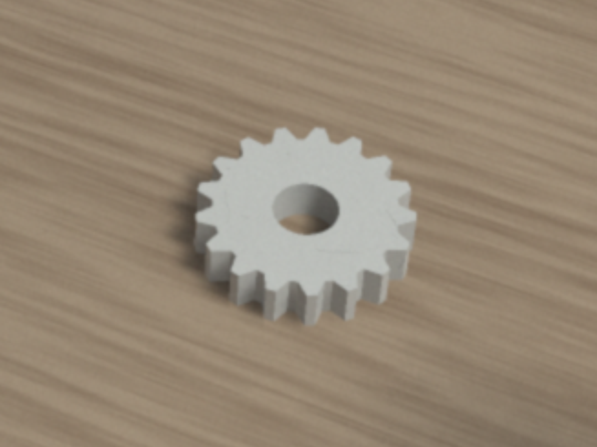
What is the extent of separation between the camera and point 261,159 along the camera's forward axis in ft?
1.570

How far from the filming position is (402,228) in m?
0.472

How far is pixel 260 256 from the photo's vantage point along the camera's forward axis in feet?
1.522

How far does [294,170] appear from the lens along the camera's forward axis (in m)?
0.477
